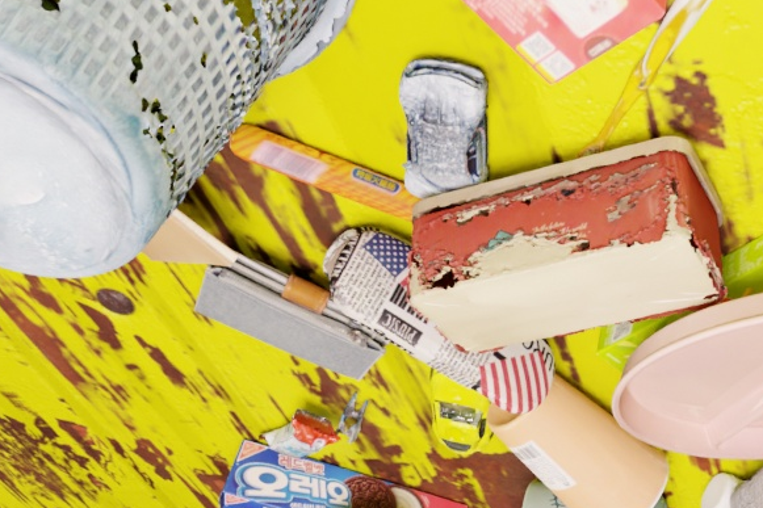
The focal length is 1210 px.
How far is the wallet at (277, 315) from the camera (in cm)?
82.8
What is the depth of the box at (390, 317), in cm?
77.1
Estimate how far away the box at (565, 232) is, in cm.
67.4
